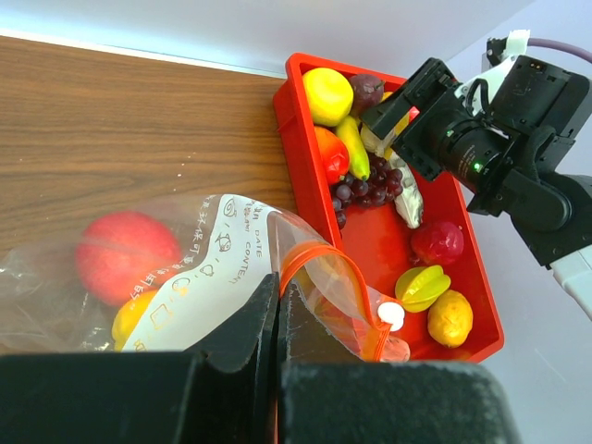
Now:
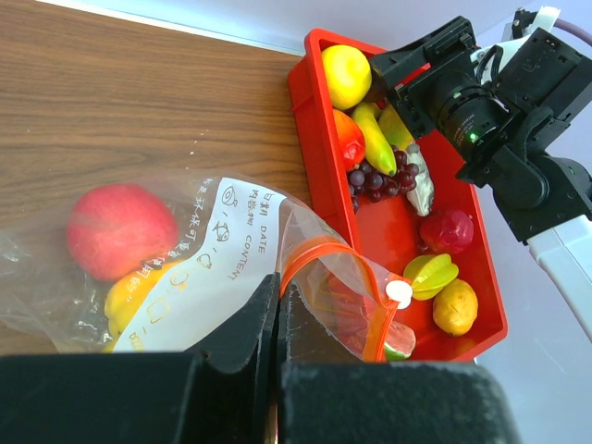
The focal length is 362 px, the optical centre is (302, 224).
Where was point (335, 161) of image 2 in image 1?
[318, 179]
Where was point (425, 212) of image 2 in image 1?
[415, 224]
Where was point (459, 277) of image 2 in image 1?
[451, 288]
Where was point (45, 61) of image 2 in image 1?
[38, 95]
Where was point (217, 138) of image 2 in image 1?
[204, 160]
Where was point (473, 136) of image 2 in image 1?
moved
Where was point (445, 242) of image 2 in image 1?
[435, 254]
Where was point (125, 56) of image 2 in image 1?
[114, 87]
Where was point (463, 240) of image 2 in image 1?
[454, 251]
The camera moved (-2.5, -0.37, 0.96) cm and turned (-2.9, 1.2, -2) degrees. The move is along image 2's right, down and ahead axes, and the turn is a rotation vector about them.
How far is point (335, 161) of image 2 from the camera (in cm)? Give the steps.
Same point in image 1: (318, 179)
Lens distortion: small
With the camera's turn undone = (318, 179) rotated by (2.9, -1.2, 2) degrees = (312, 161)
Disparity in x = 312 - 335 = -23 px
Pixels from centre = 312 - 302 = 10 px
Depth = (focal length · move right - pixels from centre · move ahead) / disparity = (362 · (-2.5) - 10 · 0.96) / (-23) = (-905 - 9.6) / (-23) = -914.6 / (-23) = 39.8 cm
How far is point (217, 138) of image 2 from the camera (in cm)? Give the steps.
Same point in image 1: (204, 160)
Lens distortion: small
With the camera's turn undone = (204, 160) rotated by (2.9, -1.2, 2) degrees = (197, 137)
Disparity in x = 197 - 217 = -20 px
Pixels from centre = 197 - 302 = -105 px
Depth = (focal length · move right - pixels from centre · move ahead) / disparity = (362 · (-2.5) - (-105) · 0.96) / (-20) = (-905 - (-100.8)) / (-20) = -804.2 / (-20) = 40.2 cm
